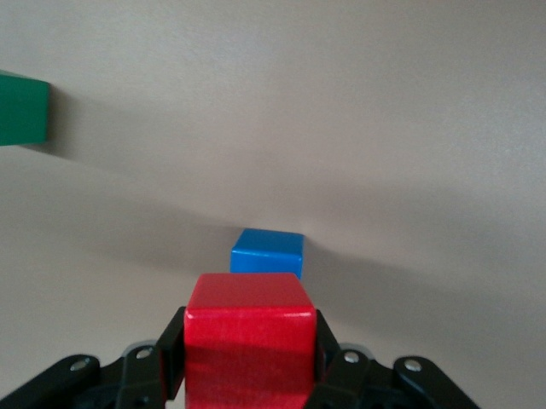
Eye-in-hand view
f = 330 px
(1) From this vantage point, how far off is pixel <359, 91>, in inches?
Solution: Somewhere near 9 in.
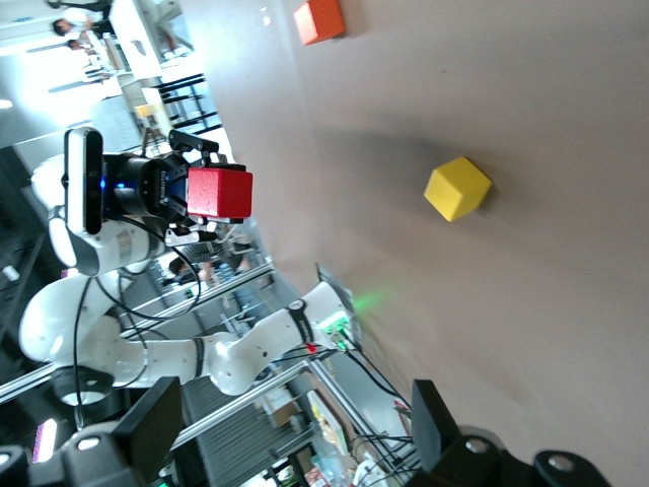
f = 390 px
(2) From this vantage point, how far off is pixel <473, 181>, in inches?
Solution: Somewhere near 18 in.
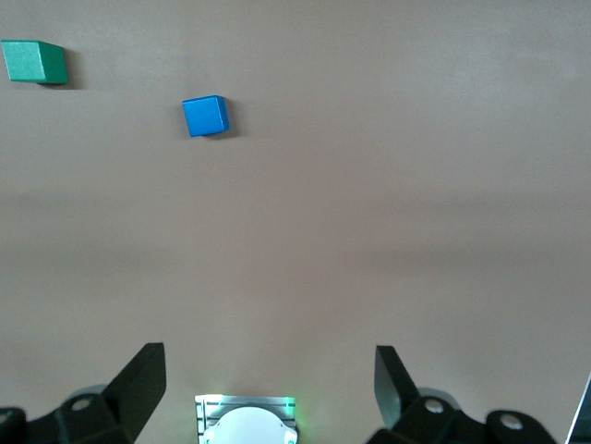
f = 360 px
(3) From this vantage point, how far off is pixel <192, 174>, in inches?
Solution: Somewhere near 22 in.
